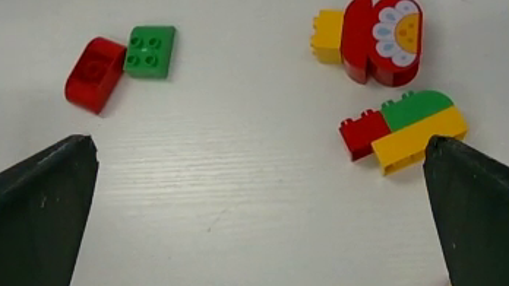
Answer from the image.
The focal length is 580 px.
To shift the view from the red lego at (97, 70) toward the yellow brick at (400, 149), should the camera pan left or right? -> right
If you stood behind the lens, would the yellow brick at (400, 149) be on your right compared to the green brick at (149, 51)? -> yes
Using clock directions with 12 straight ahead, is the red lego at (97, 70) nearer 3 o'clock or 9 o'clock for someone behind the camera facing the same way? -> 9 o'clock
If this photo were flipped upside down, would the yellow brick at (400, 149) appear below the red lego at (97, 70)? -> no
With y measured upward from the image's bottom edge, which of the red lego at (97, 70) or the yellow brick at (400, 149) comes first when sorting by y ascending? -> the yellow brick
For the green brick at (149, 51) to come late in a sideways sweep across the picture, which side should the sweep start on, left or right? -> right
